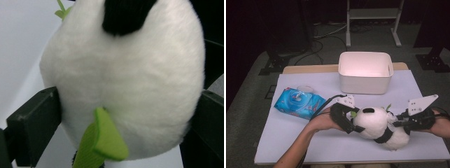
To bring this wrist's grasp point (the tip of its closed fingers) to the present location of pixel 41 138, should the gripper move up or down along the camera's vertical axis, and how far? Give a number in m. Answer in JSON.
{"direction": "down", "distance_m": 0.019}

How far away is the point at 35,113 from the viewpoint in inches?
2.68

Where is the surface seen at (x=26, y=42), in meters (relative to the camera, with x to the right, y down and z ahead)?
(-0.160, -0.078, 0.279)

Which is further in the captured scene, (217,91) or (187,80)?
(217,91)

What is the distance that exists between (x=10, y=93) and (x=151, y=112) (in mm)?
222

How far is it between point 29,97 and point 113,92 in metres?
0.190

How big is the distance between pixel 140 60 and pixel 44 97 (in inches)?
2.02

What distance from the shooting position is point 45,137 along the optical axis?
0.259ft

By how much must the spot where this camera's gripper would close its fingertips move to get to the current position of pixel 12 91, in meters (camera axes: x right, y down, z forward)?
(-0.155, 0.003, 0.107)

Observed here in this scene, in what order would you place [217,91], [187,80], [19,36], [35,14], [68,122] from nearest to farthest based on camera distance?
1. [187,80]
2. [68,122]
3. [19,36]
4. [35,14]
5. [217,91]

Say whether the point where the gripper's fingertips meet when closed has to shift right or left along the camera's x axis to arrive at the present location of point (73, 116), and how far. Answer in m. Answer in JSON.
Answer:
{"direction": "left", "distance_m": 0.030}

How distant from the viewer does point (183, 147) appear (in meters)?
0.316

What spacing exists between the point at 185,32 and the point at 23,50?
0.279 meters

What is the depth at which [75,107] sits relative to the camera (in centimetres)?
8.5

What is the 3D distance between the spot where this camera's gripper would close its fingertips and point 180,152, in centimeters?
27.6

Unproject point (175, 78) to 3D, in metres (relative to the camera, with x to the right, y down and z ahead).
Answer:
(0.029, -0.003, 0.070)

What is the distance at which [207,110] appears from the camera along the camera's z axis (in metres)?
0.077

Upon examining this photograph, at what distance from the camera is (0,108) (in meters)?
0.204

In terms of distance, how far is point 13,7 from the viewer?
33.2 centimetres

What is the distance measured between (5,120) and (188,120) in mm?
216

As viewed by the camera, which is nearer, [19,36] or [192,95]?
[192,95]

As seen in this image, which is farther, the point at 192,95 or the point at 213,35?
the point at 213,35

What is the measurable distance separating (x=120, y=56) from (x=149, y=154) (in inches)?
2.15

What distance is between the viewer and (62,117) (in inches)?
3.73

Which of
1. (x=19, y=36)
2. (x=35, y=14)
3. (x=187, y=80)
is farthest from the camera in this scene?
(x=35, y=14)

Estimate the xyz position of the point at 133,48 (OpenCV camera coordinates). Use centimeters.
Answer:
(0.9, -1.6, 6.8)

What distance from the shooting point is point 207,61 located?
0.373 m
